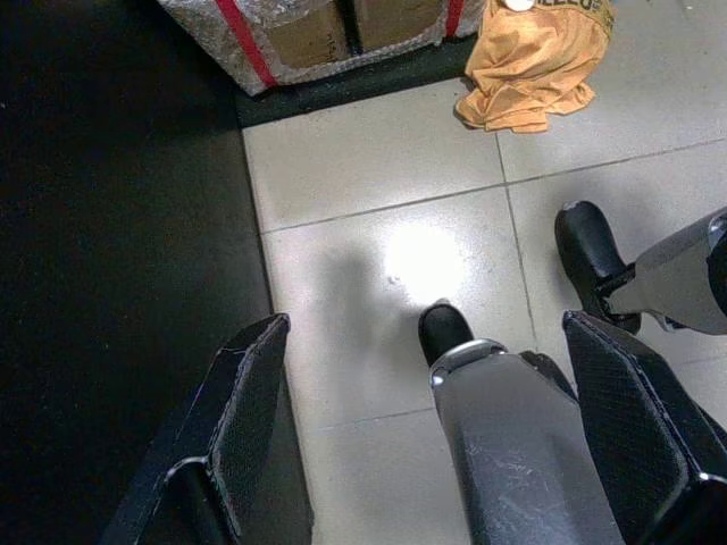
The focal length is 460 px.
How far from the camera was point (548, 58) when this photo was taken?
0.553 m

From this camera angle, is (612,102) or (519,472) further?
(612,102)

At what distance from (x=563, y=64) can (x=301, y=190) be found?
376mm

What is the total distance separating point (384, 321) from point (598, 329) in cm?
54.3

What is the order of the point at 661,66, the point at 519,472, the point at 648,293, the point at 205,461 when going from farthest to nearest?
the point at 661,66 → the point at 648,293 → the point at 519,472 → the point at 205,461

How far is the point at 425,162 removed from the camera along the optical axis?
62.5 centimetres

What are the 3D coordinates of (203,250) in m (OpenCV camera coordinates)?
(-0.159, -0.028, 0.448)

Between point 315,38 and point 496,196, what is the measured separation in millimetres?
308

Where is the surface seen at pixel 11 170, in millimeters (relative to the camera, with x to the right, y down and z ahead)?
(-184, -56, 235)

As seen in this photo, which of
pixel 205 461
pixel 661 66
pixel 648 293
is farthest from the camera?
pixel 661 66

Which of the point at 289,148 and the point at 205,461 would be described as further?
the point at 289,148

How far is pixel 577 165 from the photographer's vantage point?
616 millimetres

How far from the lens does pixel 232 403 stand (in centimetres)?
7.7

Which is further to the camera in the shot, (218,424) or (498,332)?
(498,332)

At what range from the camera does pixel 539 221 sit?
2.043 feet

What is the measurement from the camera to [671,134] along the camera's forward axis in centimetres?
60.8

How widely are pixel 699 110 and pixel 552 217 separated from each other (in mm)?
239

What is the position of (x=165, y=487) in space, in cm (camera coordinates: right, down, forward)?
(-2.9, 3.0, 6.5)

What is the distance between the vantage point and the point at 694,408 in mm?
75

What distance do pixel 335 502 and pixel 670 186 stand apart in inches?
25.00

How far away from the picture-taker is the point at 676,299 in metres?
0.375

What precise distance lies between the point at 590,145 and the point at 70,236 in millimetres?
608

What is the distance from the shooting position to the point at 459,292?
631 mm
